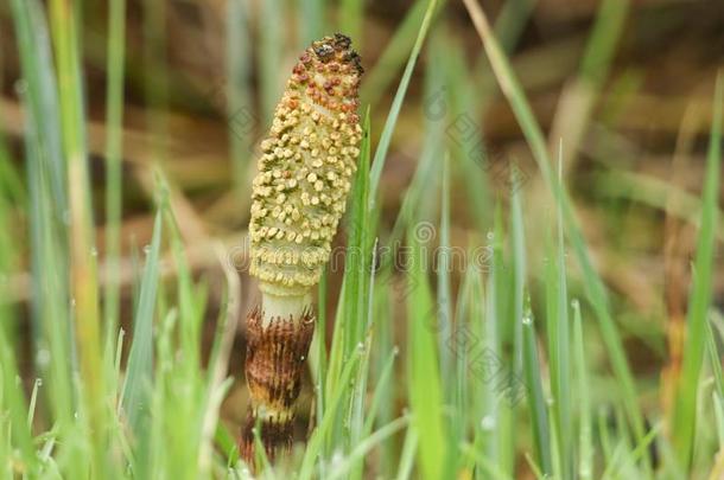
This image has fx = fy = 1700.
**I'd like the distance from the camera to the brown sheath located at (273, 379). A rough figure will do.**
48 cm

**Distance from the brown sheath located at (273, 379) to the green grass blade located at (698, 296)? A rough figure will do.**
13 cm

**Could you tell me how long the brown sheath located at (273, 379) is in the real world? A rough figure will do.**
4 cm

